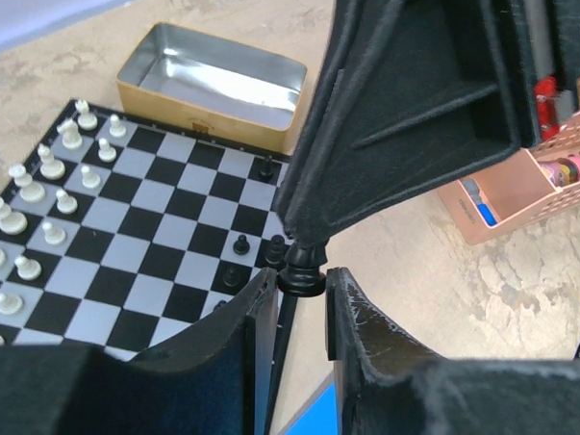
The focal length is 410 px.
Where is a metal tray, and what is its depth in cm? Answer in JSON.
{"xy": [219, 74], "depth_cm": 52.0}
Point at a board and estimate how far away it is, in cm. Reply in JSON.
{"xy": [129, 283], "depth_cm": 35.2}
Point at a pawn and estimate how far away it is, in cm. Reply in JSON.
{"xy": [7, 300], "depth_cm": 31.9}
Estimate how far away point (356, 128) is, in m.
0.128
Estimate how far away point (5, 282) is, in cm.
33.0
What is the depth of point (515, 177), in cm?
45.4
